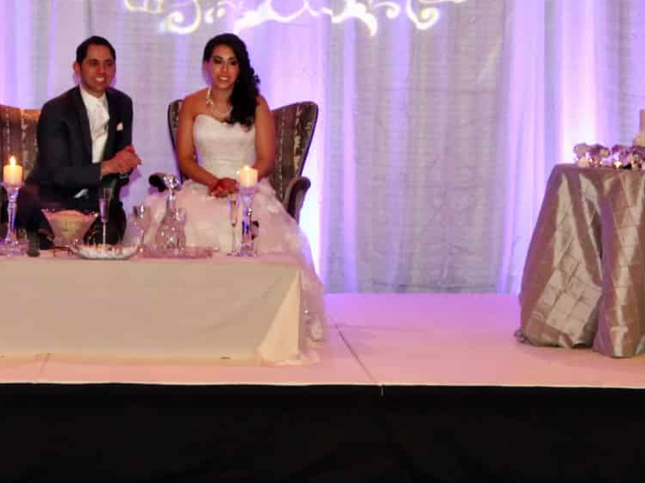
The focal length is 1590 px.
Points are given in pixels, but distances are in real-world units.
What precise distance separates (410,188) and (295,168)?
0.96 m

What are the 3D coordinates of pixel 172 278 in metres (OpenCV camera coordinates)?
(-0.50, 0.12, 5.29)

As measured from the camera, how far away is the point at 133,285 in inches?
208

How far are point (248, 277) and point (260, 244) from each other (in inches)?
48.0

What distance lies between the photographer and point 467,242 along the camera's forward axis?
823 cm

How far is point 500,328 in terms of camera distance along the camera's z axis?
21.1 feet

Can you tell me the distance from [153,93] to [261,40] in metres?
0.61

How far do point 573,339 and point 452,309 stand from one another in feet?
4.32

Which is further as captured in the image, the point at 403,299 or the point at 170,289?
the point at 403,299

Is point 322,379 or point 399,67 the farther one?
point 399,67

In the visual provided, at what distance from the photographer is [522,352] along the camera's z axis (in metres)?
5.71

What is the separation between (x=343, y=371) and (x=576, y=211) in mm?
1247

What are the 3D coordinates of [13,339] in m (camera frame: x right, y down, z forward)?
(-1.03, 0.33, 5.28)

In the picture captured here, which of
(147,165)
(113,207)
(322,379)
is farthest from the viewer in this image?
(147,165)

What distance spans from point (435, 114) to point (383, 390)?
3452mm

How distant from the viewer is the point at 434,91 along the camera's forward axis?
8165mm

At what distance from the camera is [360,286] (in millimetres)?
8177

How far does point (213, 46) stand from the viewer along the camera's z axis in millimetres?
6833

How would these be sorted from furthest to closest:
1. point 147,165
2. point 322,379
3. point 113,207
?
1. point 147,165
2. point 113,207
3. point 322,379

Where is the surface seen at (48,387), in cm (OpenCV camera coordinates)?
(-83, 44, 482)

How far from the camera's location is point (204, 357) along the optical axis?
5315 mm

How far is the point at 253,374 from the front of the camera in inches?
199

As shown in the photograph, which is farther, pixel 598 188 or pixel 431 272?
pixel 431 272
